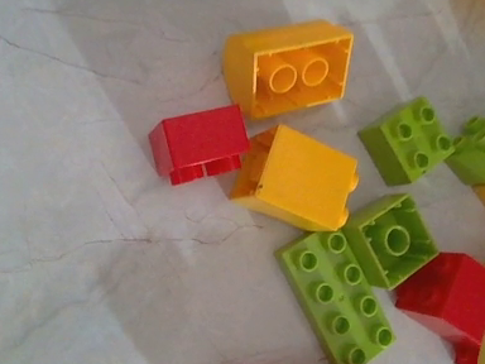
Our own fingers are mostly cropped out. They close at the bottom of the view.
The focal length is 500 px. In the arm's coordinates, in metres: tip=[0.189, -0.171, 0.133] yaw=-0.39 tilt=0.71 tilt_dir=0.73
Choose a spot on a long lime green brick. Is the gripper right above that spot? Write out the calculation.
Long lime green brick: pixel (337, 300)
Spot straight below the gripper: (129, 294)
Error right in the picture ≈ 0.091 m
Error up in the picture ≈ -0.005 m
Picture right, in the arm's axes = (cos(yaw), sin(yaw)) = (cos(-0.39), sin(-0.39)) = (0.925, -0.380)
Picture up, in the arm's axes = (-sin(yaw), cos(yaw)) = (0.380, 0.925)
Move = error right × picture right + error up × picture up = 0.091 × (0.925, -0.380) + (-0.005) × (0.380, 0.925) = (0.082, -0.039) m
New position = tip + move = (0.189, -0.171) + (0.082, -0.039) = (0.271, -0.210) m
Length of the move = √(0.082² + (-0.039)²) = 0.091 m
Lined up (within 0.02 m)? 0.091 ≥ 0.02, so no
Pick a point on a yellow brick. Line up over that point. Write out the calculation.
Yellow brick: pixel (281, 70)
Spot straight below the gripper: (129, 294)
Error right in the picture ≈ 0.057 m
Error up in the picture ≈ 0.093 m
Picture right, in the arm's axes = (cos(yaw), sin(yaw)) = (cos(-0.39), sin(-0.39)) = (0.925, -0.380)
Picture up, in the arm's axes = (-sin(yaw), cos(yaw)) = (0.380, 0.925)
Move = error right × picture right + error up × picture up = 0.057 × (0.925, -0.380) + 0.093 × (0.380, 0.925) = (0.088, 0.064) m
New position = tip + move = (0.189, -0.171) + (0.088, 0.064) = (0.277, -0.107) m
Length of the move = √(0.088² + 0.064²) = 0.109 m
Lined up before moving (within 0.02 m)? 0.109 ≥ 0.02, so no
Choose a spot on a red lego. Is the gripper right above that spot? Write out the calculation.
Red lego: pixel (200, 144)
Spot straight below the gripper: (129, 294)
Error right in the picture ≈ 0.020 m
Error up in the picture ≈ 0.057 m
Picture right, in the arm's axes = (cos(yaw), sin(yaw)) = (cos(-0.39), sin(-0.39)) = (0.925, -0.380)
Picture up, in the arm's axes = (-sin(yaw), cos(yaw)) = (0.380, 0.925)
Move = error right × picture right + error up × picture up = 0.020 × (0.925, -0.380) + 0.057 × (0.380, 0.925) = (0.040, 0.045) m
New position = tip + move = (0.189, -0.171) + (0.040, 0.045) = (0.229, -0.126) m
Length of the move = √(0.040² + 0.045²) = 0.060 m
Lined up (within 0.02 m)? 0.060 ≥ 0.02, so no
